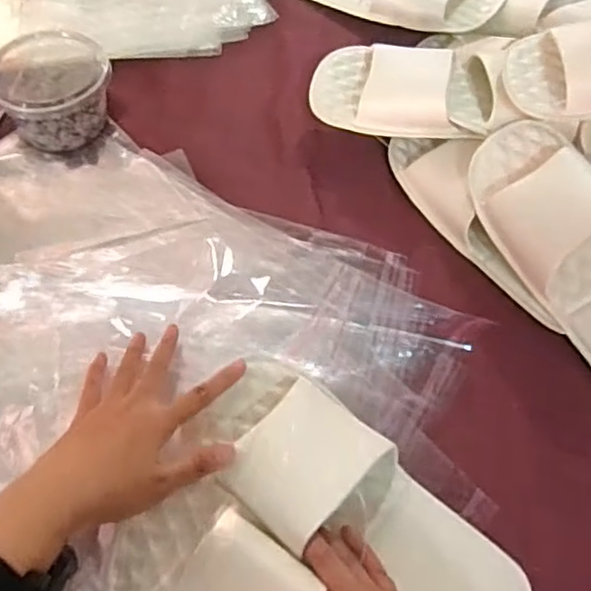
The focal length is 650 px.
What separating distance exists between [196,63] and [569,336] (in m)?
0.485

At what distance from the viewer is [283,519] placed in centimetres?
46.4

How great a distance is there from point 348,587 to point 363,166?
0.380 m

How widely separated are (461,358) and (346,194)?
7.58 inches

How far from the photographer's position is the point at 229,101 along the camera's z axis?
0.696 metres

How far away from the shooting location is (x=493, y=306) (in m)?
0.587

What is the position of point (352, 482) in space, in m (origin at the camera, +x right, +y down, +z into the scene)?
(0.039, 0.123, 0.476)

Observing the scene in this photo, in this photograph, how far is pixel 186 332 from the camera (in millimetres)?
565

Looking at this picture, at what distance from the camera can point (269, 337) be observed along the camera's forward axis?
57.8 cm

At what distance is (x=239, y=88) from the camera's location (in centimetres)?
70.2

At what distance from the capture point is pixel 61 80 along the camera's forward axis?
0.634 meters

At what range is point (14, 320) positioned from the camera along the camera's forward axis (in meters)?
0.559

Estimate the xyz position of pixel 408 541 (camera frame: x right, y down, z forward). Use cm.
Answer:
(8.0, 16.9, 50.1)

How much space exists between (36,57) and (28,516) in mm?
411

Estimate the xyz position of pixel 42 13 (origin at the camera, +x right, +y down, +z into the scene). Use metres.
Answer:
(-0.294, -0.328, 0.714)

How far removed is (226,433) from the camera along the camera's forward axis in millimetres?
522

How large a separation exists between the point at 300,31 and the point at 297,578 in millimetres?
588

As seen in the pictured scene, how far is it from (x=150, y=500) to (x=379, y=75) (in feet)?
1.380
